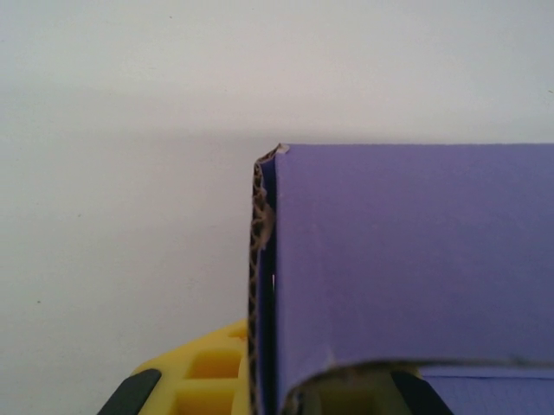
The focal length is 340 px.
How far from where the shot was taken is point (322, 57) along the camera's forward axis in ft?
1.013

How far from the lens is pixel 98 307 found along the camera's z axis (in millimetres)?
183

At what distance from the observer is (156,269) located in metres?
0.198

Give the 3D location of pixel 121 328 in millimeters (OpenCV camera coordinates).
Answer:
(-82, 65, 181)

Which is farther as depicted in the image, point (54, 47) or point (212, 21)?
point (212, 21)

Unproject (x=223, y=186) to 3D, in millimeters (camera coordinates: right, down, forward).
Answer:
(-34, -14, 231)

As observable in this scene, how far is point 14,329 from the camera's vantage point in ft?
0.562

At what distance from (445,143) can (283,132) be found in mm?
143

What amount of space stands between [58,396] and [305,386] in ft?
0.535

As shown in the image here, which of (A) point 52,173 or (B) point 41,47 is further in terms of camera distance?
(B) point 41,47

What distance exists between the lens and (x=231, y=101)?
0.265 meters

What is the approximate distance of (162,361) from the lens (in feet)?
0.220

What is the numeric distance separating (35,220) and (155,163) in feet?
0.253

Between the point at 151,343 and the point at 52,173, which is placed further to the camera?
the point at 52,173

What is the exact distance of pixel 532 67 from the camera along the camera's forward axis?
36.7cm

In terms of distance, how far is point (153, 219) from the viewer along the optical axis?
0.692 ft

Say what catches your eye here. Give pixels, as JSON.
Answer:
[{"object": "purple panel", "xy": [408, 259]}]

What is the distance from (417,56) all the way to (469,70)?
0.057m
